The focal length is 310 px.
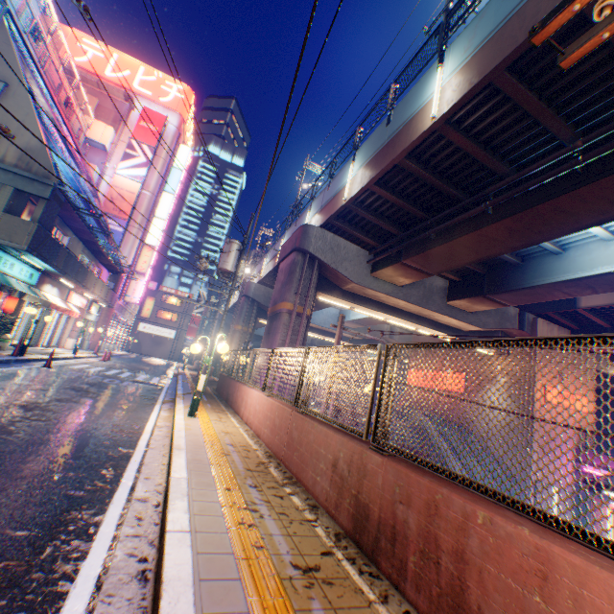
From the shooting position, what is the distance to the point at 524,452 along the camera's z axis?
19266 mm

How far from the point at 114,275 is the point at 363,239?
2456 cm

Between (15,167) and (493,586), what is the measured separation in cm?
1835

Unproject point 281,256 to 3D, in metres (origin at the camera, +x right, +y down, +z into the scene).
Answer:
(-1.51, -2.98, 18.19)

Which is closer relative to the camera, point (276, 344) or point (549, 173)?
point (549, 173)

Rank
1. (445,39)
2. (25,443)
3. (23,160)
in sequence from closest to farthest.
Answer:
(25,443) → (445,39) → (23,160)

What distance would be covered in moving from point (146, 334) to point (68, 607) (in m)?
59.4

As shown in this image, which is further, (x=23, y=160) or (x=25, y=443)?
(x=23, y=160)

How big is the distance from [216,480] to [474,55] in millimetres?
11055

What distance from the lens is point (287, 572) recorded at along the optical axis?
106 inches

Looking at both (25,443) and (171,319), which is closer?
(25,443)

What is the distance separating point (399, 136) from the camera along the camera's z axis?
1039 cm

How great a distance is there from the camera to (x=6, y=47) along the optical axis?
1291cm

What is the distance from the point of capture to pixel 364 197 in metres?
13.1

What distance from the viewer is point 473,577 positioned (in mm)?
2170

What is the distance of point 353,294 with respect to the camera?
58.2 ft

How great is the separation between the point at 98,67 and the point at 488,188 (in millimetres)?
44004

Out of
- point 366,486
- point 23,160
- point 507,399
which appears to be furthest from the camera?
point 507,399

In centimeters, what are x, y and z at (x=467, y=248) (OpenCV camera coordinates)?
(629, -227, 1202)

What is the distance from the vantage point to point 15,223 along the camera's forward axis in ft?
40.2

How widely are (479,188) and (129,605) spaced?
1319cm

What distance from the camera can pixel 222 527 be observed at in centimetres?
318

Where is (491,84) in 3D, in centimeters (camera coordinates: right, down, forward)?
(465, -559, 773)
